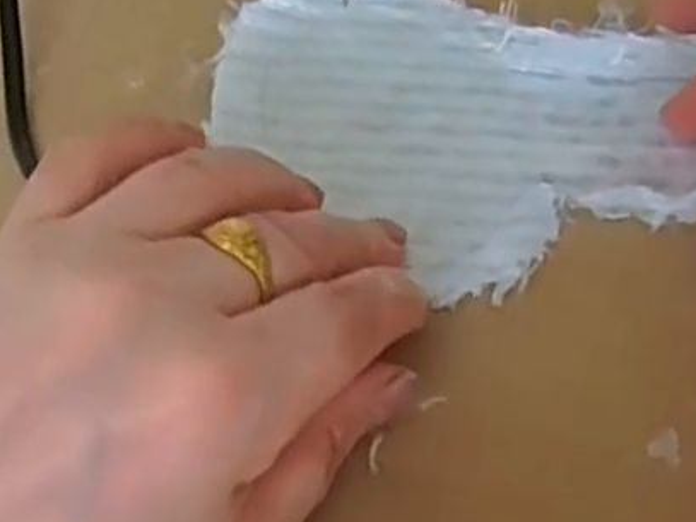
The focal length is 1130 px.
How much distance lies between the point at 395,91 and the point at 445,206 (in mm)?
38

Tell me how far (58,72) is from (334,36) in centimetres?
7.8

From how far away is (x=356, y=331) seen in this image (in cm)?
21.6

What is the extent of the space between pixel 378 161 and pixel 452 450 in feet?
0.263

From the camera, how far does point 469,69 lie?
30.0cm

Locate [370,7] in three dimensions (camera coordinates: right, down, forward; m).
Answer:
(0.006, -0.069, 0.308)

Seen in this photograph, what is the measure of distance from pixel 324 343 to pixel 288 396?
14mm

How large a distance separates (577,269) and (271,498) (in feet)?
0.315

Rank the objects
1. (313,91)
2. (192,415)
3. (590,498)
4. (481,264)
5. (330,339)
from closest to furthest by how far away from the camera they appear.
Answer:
(192,415) → (330,339) → (590,498) → (481,264) → (313,91)

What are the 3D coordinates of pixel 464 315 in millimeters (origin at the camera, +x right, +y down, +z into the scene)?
(27, 13, 261)

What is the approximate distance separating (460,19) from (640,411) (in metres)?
0.119

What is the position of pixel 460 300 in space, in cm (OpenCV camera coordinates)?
(2.7, 0.9, 26.3)

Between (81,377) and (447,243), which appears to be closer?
(81,377)

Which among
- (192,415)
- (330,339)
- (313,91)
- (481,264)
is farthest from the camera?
(313,91)

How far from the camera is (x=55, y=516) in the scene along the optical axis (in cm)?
18.7

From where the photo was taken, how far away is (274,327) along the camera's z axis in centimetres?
20.2

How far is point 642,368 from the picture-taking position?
251 mm

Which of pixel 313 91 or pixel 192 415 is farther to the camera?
pixel 313 91

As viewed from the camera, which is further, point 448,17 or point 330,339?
point 448,17

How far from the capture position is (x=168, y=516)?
0.189 metres

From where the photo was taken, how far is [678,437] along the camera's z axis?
0.242 meters

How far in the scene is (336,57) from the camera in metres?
0.302

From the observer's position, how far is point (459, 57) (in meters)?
0.300
